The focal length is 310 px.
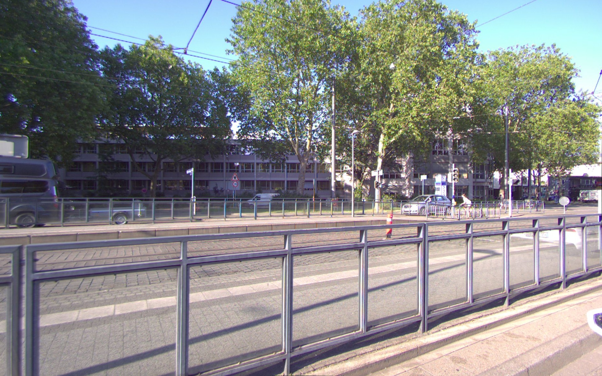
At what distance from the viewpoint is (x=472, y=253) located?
245 inches

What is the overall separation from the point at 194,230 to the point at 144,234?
150 cm

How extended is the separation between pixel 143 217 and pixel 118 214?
1005mm

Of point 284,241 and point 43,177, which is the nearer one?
point 284,241

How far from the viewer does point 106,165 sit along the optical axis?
49664mm

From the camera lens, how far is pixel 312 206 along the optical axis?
31684 millimetres

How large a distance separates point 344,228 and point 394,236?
2549mm

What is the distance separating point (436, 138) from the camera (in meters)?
49.2

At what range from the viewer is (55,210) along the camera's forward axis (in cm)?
1226

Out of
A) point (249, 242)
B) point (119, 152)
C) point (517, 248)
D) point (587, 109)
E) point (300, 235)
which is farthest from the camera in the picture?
point (119, 152)

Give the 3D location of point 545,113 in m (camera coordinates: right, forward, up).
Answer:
(29.91, 38.17, 9.09)

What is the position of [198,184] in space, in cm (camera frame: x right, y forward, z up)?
(-1894, 5560, 98)

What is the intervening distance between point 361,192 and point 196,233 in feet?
162

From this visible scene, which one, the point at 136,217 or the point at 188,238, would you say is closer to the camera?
the point at 188,238

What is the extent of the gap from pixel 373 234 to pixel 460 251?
15.8ft

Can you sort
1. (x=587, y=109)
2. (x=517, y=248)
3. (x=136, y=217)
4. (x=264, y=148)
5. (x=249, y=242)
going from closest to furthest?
(x=517, y=248)
(x=249, y=242)
(x=136, y=217)
(x=264, y=148)
(x=587, y=109)

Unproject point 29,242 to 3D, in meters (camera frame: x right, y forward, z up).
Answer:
(-7.25, 8.18, -1.32)

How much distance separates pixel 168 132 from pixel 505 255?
139ft

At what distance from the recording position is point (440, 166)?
55482mm

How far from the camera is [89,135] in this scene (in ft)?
70.2

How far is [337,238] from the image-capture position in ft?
33.2

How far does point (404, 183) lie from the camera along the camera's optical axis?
5680 cm

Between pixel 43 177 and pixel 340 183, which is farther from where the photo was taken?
pixel 340 183
